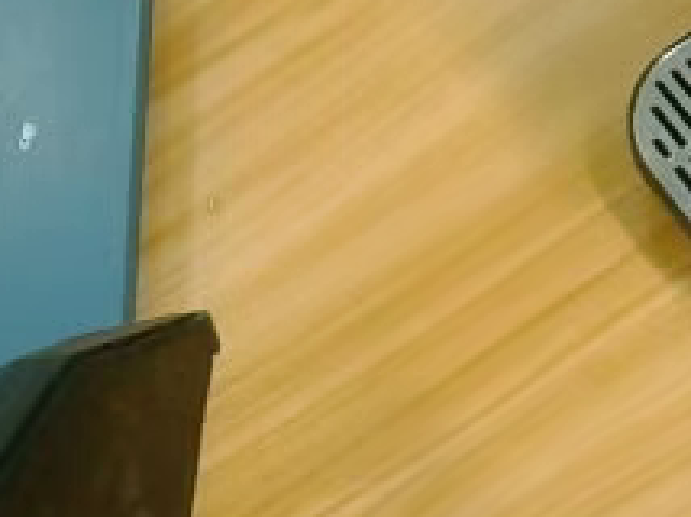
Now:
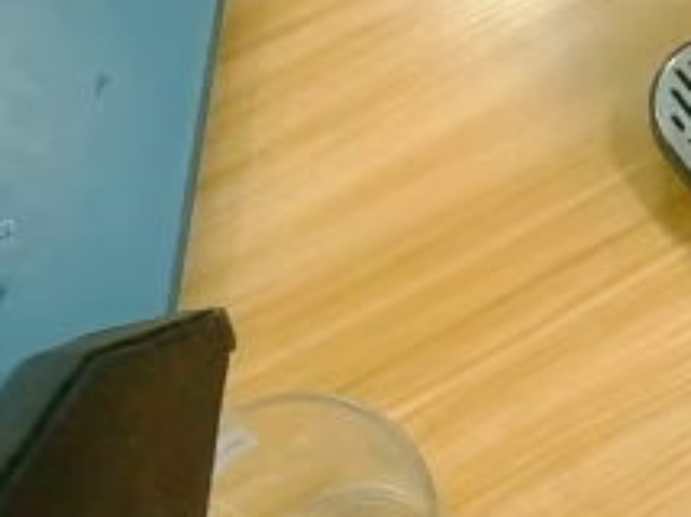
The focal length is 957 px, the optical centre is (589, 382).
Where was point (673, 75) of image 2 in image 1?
[654, 89]
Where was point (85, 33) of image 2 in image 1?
[6, 76]
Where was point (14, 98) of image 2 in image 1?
out of view
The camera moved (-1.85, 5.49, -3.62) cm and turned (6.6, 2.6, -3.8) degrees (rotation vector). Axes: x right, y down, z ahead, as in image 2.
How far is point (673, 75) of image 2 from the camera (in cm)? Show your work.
In image 1: (654, 89)
Lens distortion: small
With the camera's turn undone = (654, 89) rotated by (-6.6, -2.6, 3.8) degrees = (624, 210)
Parallax in y = 210 - 75 = 135 px
Pixels from centre = 210 - 382 = -172 px
Depth = (focal length * move down - pixels from centre * move ahead) / parallax = (957 * 5.49 - (-172) * (-3.62)) / 135 = (5253.93 - 622.64) / 135 = 4631.29 / 135 = 34.3 cm
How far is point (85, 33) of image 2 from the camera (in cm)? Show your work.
In image 1: (6, 76)
Lens distortion: small
With the camera's turn undone = (6, 76) rotated by (-6.6, -2.6, 3.8) degrees = (-17, 148)
Parallax in y = 148 - 33 = 115 px
Pixels from centre = 148 - 382 = -234 px
Depth = (focal length * move down - pixels from centre * move ahead) / parallax = (957 * 5.49 - (-234) * (-3.62)) / 115 = (5253.93 - 847.08) / 115 = 4406.85 / 115 = 38.3 cm
